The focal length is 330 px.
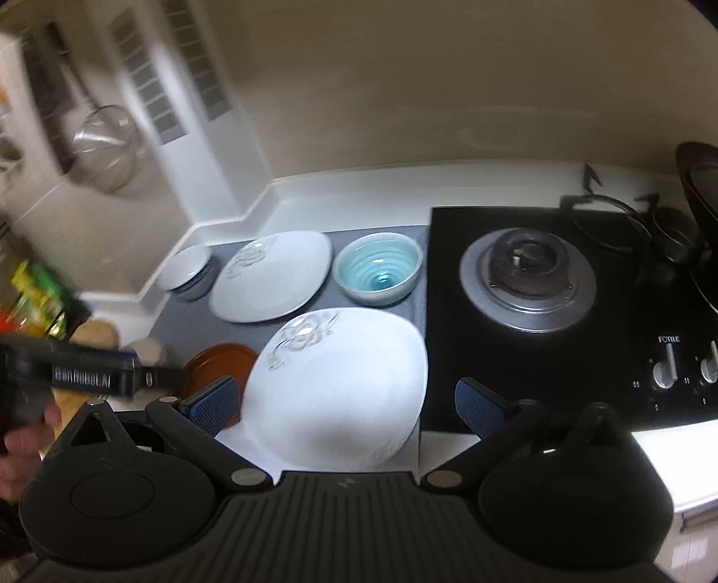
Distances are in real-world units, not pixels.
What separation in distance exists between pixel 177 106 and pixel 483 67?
0.554 meters

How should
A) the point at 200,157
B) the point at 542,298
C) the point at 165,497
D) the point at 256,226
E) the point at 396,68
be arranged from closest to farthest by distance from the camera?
the point at 165,497, the point at 542,298, the point at 396,68, the point at 200,157, the point at 256,226

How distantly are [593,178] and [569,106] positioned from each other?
143mm

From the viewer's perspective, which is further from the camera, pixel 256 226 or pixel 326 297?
pixel 256 226

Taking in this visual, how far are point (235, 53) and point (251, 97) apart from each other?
4.33 inches

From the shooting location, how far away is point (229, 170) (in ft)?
1.991

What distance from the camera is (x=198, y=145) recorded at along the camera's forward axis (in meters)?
0.544

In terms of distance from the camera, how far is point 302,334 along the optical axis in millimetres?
452

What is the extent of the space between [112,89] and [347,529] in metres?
0.754

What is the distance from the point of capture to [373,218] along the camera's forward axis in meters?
0.623

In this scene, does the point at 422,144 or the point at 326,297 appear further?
the point at 422,144

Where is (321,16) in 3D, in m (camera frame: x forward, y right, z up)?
(0.429, -0.051, 0.506)

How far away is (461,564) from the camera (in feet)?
0.115

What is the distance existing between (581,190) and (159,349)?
82.6 centimetres

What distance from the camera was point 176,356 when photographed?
1.653 feet

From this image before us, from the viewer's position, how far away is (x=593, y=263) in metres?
0.407

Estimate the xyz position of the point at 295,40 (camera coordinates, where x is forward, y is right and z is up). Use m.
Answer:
(0.474, -0.102, 0.485)

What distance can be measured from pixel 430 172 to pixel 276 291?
0.382 m

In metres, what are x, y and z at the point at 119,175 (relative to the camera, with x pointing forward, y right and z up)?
(0.473, -0.424, 0.231)

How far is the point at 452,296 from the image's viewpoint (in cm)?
44.6

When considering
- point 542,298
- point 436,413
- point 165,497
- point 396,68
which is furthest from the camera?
point 396,68

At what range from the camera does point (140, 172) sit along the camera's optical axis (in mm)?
541
